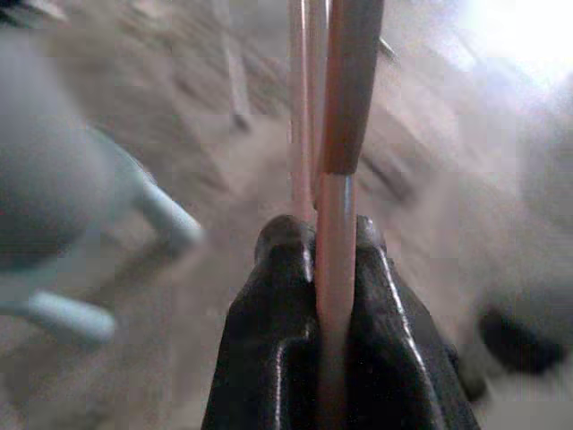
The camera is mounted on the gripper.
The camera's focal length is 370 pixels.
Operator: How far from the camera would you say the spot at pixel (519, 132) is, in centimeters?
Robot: around 98 centimeters
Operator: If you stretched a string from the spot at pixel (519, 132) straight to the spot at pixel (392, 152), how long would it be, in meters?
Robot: around 0.36 meters
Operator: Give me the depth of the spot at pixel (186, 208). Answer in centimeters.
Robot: around 89 centimeters
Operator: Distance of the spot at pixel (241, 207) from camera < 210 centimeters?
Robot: yes
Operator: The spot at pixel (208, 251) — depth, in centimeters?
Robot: around 85 centimeters
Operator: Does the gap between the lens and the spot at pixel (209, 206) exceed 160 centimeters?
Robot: no
